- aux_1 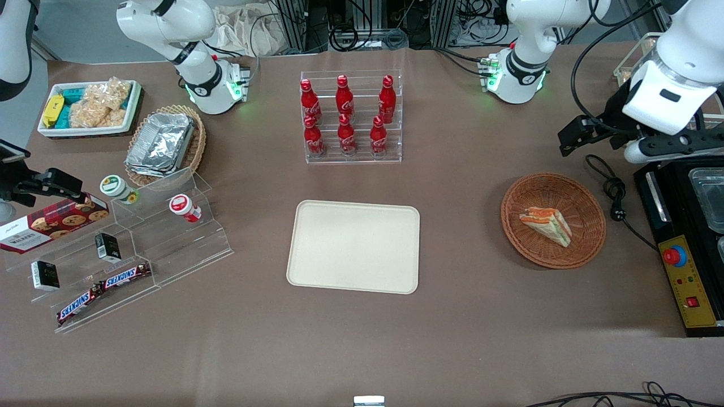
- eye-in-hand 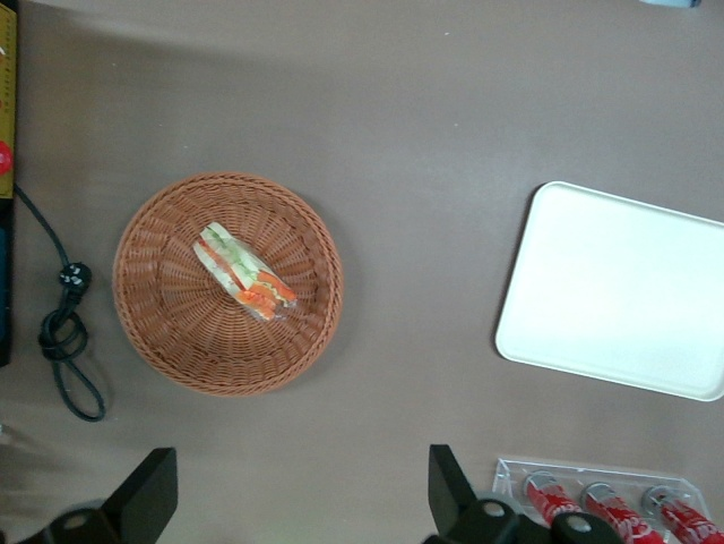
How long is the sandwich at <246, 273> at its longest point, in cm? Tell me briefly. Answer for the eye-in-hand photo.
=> Physically, the sandwich at <246, 273> is about 15 centimeters in length.
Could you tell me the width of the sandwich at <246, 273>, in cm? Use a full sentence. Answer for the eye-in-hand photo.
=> To grasp the sandwich at <246, 273>, the gripper must open about 6 centimeters.
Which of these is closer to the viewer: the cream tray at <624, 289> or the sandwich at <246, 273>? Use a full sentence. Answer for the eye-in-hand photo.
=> Out of the cream tray at <624, 289> and the sandwich at <246, 273>, closest to the camera is the sandwich.
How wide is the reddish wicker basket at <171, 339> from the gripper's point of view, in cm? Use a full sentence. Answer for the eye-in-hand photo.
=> Side to side, the width of the reddish wicker basket at <171, 339> is about 29 centimeters.
